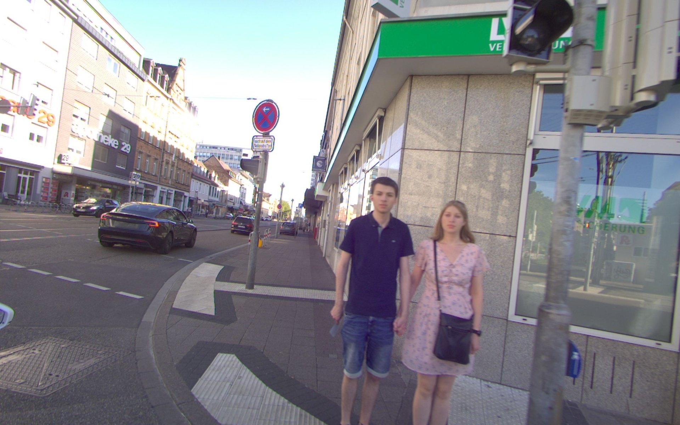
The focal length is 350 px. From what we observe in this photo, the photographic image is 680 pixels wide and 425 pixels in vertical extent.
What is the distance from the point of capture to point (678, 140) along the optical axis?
3367 mm

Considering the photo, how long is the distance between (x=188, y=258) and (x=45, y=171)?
2730 cm

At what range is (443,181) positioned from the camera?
4021mm

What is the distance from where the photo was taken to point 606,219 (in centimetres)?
353

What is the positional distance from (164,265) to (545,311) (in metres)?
8.55

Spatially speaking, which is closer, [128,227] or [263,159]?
[263,159]

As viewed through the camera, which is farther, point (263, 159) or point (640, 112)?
point (263, 159)

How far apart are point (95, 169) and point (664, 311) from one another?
142ft

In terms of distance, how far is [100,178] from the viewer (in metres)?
34.0

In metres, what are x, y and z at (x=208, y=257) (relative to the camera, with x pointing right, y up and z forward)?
(-4.50, -1.17, 11.85)

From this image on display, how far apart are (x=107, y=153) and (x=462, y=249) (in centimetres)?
4417

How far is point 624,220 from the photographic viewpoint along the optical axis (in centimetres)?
350

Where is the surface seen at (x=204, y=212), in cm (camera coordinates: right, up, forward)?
(-2943, 195, 7531)

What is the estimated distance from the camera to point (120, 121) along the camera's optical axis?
39099 millimetres

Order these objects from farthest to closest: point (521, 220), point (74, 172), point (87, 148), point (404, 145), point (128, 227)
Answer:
point (87, 148)
point (74, 172)
point (128, 227)
point (404, 145)
point (521, 220)

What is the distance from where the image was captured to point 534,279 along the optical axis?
146 inches

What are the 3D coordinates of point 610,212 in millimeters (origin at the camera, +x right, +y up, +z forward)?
(2721, 96, 3533)

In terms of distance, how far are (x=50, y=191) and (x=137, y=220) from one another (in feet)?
92.6

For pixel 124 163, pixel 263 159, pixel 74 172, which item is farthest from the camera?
pixel 124 163

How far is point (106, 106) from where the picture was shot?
119 ft

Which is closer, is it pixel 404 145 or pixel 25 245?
pixel 404 145

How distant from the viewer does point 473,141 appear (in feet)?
13.0

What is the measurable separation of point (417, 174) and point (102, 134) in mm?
41734
